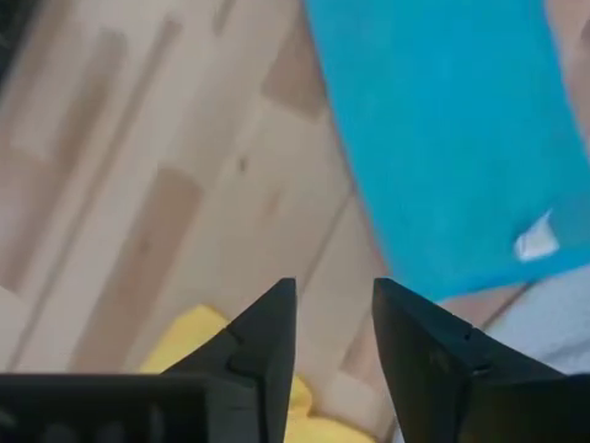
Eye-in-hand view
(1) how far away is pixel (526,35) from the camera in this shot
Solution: 25.7 cm
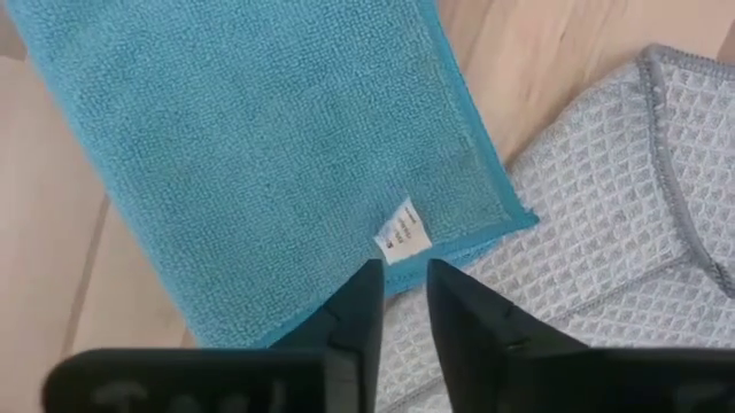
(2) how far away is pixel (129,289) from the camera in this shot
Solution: 15.8 cm
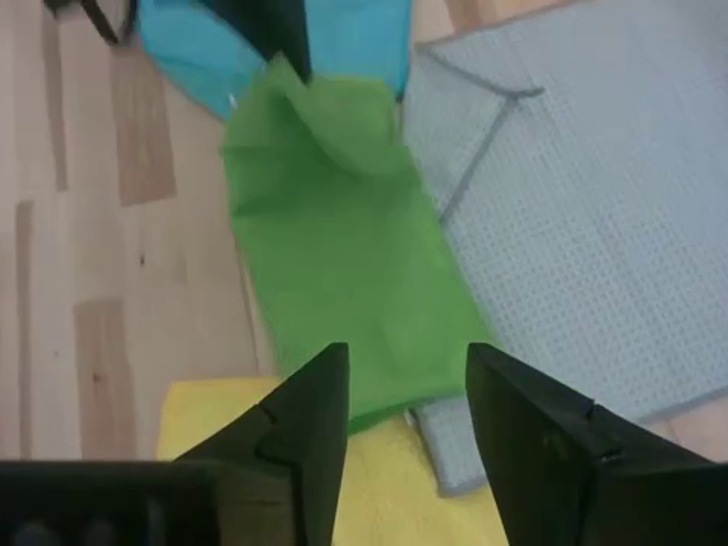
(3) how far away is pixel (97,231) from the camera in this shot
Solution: 39.2 cm
